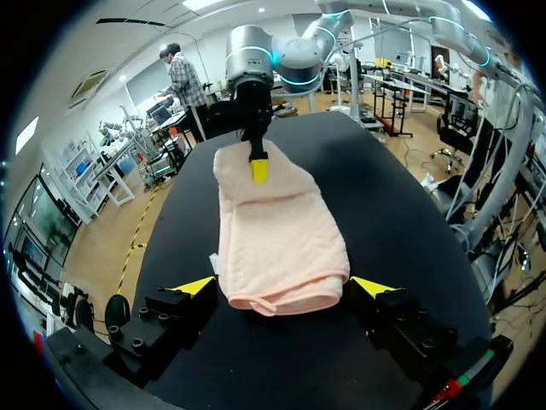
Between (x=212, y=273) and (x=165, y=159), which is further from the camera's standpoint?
(x=165, y=159)

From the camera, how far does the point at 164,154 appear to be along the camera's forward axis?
6.643 ft

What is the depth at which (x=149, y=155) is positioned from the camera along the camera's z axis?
2024 mm

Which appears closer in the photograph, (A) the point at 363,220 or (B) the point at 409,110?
(A) the point at 363,220

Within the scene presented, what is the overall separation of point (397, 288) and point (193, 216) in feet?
1.41

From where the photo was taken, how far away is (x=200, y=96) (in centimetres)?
149.1

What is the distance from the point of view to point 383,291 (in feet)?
0.24

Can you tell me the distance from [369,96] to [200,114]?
3.26 meters

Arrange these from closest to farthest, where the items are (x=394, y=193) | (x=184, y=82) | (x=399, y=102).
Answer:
(x=394, y=193), (x=184, y=82), (x=399, y=102)

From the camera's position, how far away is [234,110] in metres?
0.24

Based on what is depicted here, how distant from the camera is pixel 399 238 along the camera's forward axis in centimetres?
25.4

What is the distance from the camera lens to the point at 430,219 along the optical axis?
259 millimetres

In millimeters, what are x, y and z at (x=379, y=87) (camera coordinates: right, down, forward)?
(2151, -2689, 2792)

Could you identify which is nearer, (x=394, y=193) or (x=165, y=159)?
(x=394, y=193)

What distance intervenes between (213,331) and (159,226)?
0.31 metres

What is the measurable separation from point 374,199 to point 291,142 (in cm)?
31.8

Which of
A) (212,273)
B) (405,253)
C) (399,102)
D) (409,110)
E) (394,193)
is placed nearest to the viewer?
(405,253)

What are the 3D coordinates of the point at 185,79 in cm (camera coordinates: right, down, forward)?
(-91.8, -129.0, 122.5)

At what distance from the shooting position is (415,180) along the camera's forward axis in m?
0.33

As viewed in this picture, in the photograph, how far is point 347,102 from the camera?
2662 millimetres

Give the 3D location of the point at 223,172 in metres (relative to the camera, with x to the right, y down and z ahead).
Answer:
(-0.093, -0.065, 0.282)

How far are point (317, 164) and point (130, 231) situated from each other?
7.004ft

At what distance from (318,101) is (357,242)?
136.90 inches
